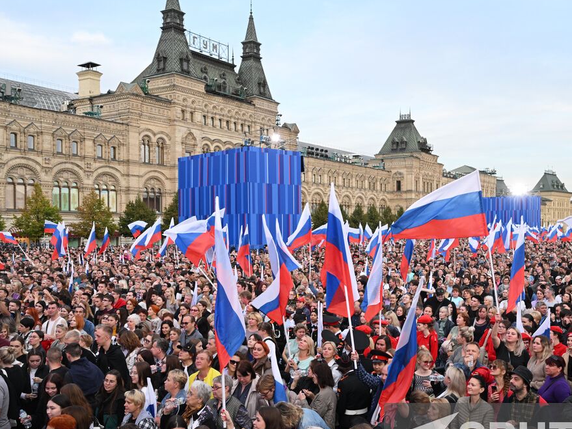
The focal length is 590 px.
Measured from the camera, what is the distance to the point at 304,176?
70.9 meters

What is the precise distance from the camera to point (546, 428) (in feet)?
14.7

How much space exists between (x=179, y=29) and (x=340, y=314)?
52467 millimetres

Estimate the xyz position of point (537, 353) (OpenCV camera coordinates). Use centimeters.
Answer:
(302, 166, 674)

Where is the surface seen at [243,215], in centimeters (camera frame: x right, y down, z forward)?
(-207, 8, 3005)

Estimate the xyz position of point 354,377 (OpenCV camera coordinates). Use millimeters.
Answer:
(710, 1681, 5971)

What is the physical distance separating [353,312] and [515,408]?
515 cm

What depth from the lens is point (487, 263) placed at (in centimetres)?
2513

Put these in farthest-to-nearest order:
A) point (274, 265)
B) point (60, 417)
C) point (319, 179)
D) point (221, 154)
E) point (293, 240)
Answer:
point (319, 179), point (221, 154), point (293, 240), point (274, 265), point (60, 417)

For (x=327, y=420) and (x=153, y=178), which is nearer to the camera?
(x=327, y=420)

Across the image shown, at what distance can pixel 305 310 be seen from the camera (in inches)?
475

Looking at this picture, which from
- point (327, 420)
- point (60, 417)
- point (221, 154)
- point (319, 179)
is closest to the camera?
point (60, 417)

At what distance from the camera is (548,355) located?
22.1 ft

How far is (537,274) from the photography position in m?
18.1

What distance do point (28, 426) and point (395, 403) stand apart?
12.6ft

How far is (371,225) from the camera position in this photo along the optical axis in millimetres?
65282

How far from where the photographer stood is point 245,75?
217 ft

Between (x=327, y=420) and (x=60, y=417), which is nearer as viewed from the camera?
(x=60, y=417)

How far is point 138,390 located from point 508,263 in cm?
1952

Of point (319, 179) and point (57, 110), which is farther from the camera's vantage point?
point (319, 179)

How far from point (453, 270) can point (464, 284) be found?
19.7 feet

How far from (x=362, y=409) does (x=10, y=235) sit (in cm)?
2060

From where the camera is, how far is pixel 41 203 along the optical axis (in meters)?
39.3
